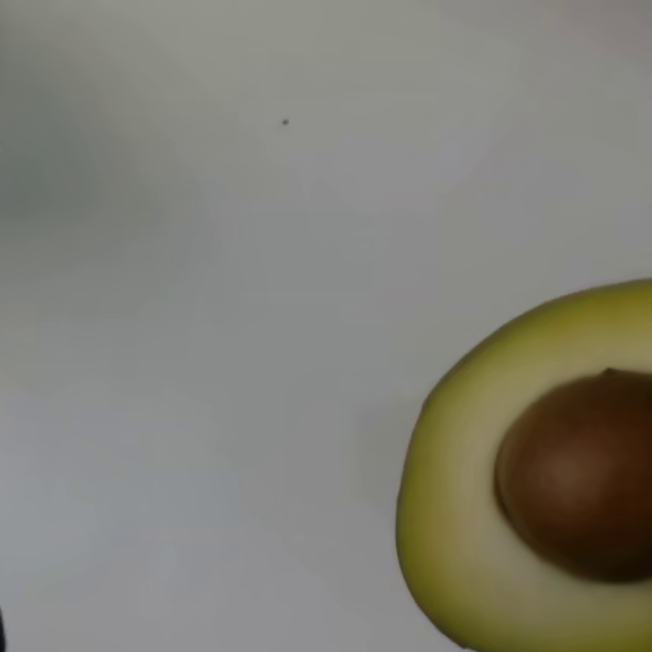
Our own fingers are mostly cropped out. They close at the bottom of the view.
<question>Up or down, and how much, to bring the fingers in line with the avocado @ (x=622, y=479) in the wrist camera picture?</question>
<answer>Up 0.5 cm</answer>
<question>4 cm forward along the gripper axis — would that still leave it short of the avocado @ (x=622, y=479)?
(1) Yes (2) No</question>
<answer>2</answer>
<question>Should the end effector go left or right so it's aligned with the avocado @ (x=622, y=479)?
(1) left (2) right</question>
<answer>2</answer>
